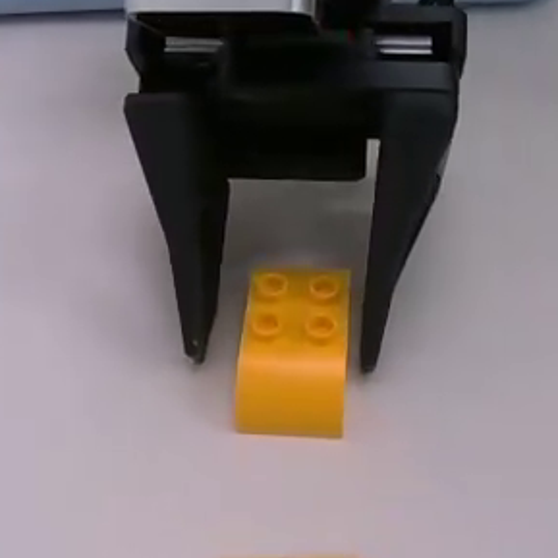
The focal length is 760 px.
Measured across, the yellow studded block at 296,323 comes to 3 cm.
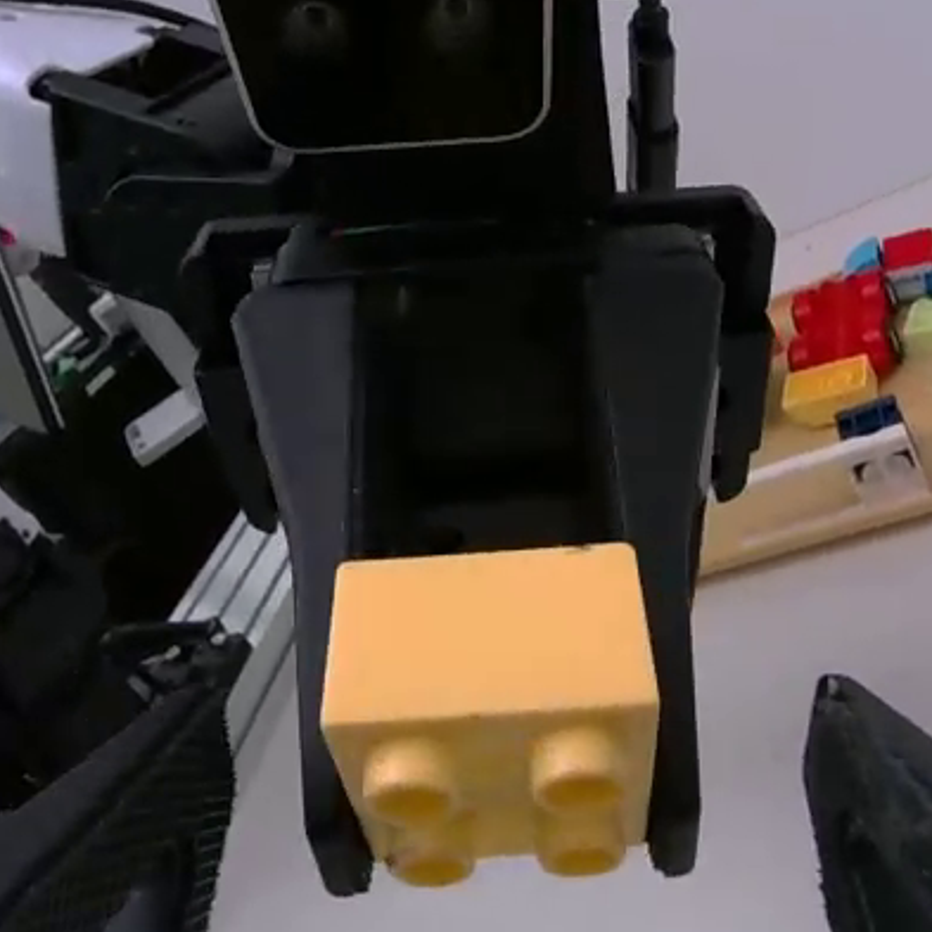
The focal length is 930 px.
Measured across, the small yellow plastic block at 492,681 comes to 3 cm.
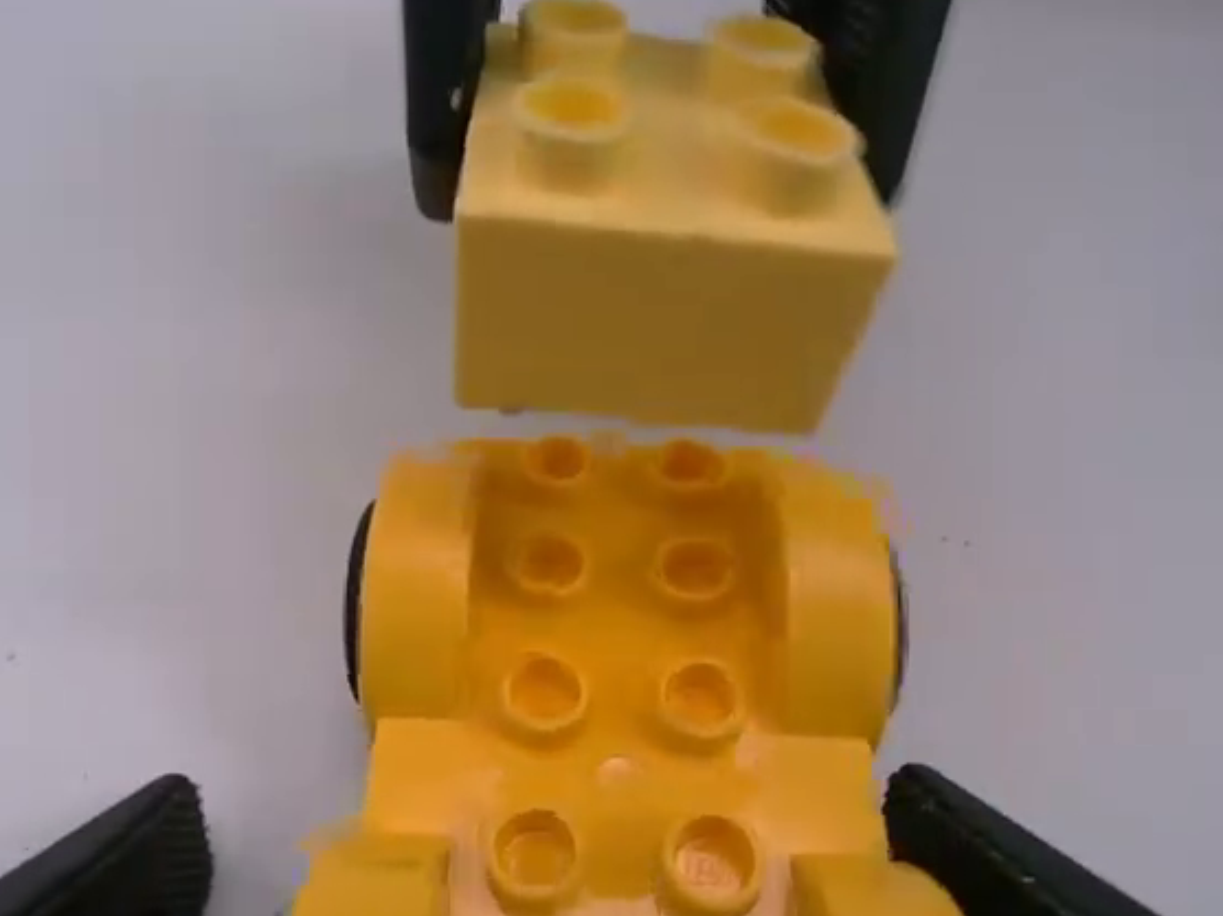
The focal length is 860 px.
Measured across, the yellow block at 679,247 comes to 3 cm.
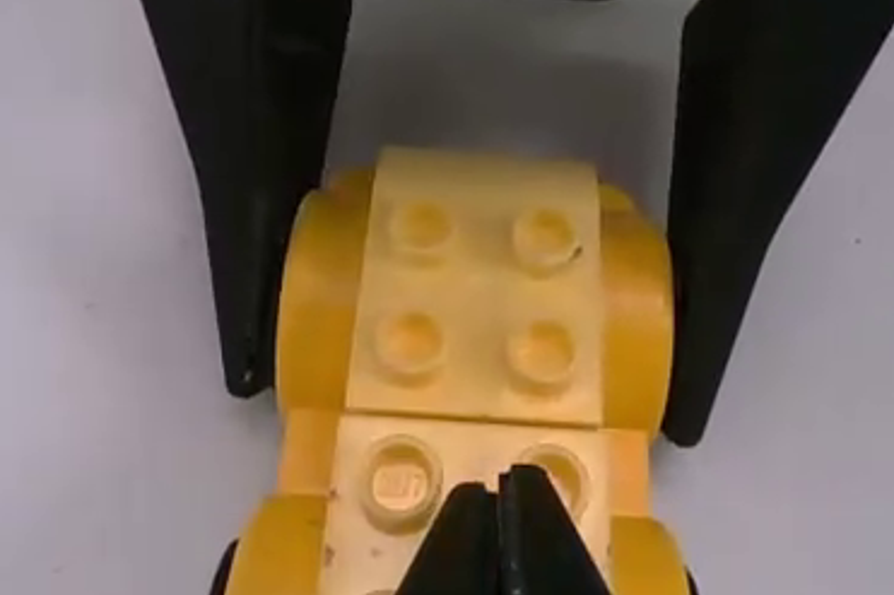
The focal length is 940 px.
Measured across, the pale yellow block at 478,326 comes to 3 cm.
